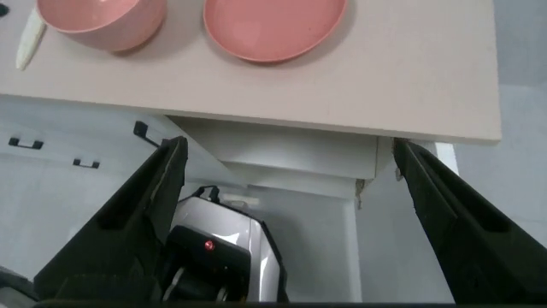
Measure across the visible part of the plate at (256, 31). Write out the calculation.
True size ~ 15.5 cm
Opposite edges: (208, 31), (332, 31)
Apparent size = 332 - 208 = 124 px
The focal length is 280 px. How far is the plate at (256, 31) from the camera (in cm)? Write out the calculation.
Distance = focal length * true size / apparent size = 280 * 15.5 / 124 = 35.0 cm
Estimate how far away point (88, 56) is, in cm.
39.1
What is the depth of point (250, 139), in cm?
74.5
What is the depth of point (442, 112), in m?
0.313
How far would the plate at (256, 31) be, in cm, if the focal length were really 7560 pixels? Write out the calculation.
Distance = focal length * true size / apparent size = 7560 * 15.5 / 124 = 945.0 cm
